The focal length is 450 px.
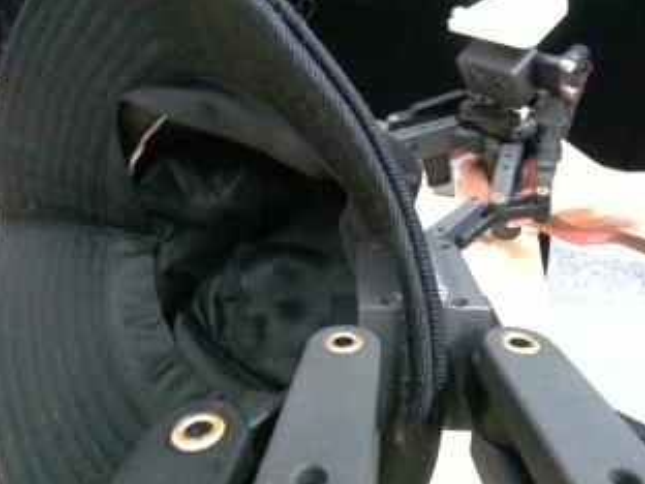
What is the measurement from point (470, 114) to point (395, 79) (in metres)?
0.48

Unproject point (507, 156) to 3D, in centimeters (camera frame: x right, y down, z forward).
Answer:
(10.6, -4.9, 24.8)

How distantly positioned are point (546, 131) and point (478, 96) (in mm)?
51

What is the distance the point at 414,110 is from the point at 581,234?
17.0cm

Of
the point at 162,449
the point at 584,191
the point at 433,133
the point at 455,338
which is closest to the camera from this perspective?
the point at 162,449

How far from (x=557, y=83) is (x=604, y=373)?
41.49 inches

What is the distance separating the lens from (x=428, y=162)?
29.7cm

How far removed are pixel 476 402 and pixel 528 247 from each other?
1.071ft

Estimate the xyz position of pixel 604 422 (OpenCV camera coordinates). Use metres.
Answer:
(0.034, 0.022, 0.051)

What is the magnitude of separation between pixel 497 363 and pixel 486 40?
247 millimetres

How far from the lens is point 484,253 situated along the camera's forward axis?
1.171 feet

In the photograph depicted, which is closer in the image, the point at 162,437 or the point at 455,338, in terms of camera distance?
the point at 162,437

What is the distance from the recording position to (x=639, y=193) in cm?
31.6

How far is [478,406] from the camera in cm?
7.4

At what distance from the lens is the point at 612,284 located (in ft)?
4.06

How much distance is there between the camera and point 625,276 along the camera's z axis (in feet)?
4.15

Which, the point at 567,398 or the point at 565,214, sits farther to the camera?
the point at 565,214

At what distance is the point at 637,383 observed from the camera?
1025 millimetres

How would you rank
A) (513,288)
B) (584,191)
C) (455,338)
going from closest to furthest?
(455,338) < (584,191) < (513,288)

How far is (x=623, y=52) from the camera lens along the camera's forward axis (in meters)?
0.63

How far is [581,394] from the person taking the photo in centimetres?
5.6

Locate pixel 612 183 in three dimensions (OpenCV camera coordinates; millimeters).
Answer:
(216, -44, 313)

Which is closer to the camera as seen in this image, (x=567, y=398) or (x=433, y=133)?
(x=567, y=398)
